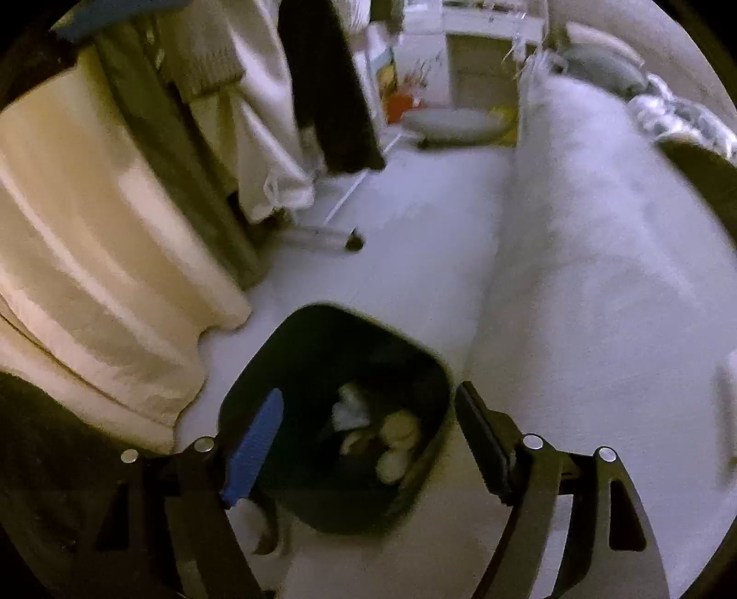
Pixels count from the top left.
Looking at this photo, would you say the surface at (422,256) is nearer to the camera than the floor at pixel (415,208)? yes
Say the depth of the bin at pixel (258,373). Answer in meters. 0.318
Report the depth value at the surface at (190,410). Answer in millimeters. 600
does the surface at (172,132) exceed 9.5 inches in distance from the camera yes
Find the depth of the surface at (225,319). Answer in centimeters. 65.1
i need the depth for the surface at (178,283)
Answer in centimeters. 49.9
